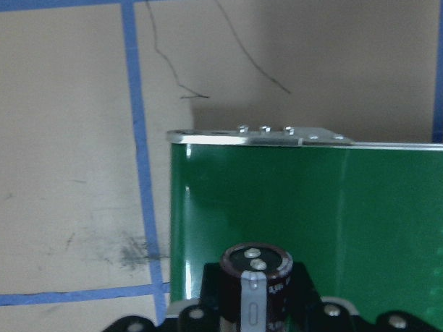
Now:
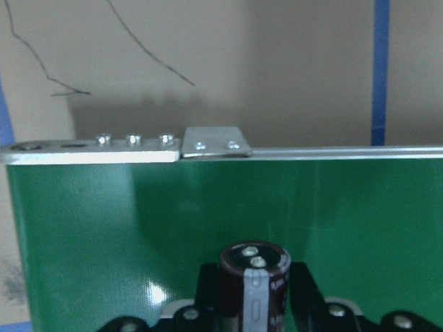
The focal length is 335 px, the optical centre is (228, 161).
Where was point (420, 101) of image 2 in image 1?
out of view
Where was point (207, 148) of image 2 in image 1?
[319, 138]
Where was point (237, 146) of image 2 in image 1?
[340, 137]
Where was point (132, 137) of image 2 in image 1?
[264, 128]
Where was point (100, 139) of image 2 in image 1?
[241, 129]
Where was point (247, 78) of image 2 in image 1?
[332, 89]
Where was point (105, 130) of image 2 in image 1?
[217, 127]
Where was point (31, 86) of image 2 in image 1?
[164, 90]
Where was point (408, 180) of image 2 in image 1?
out of view
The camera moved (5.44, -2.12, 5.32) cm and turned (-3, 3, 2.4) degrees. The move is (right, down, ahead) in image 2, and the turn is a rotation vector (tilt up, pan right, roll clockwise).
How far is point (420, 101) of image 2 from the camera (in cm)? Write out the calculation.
In image 1: out of view, so can't triangulate
Depth ≈ 22.5 cm
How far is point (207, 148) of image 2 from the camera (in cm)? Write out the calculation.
In image 1: (319, 138)
Lens distortion: small
Without the rotation = (319, 138) rotated by (3, -3, -2.4) degrees = (299, 117)
Shift in x = 299 - 207 = 92 px
Pixels from centre = 299 - 228 = 71 px
Depth = (focal length * move right - pixels from centre * move ahead) / shift = (335 * 5.44 - 71 * 5.32) / 92 = (1822.4 - 377.72) / 92 = 1444.68 / 92 = 15.7 cm
